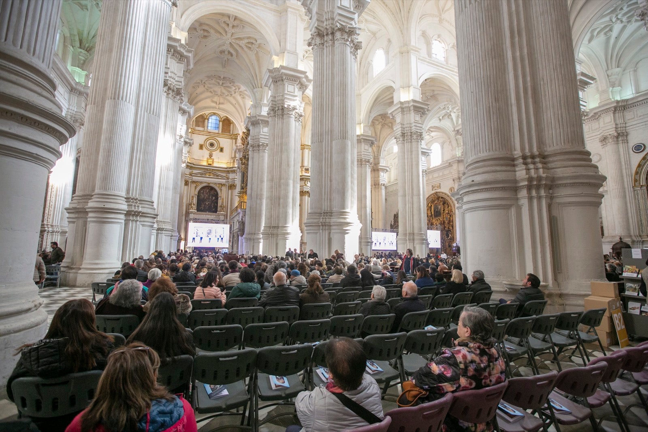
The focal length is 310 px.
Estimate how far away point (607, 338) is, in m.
4.32
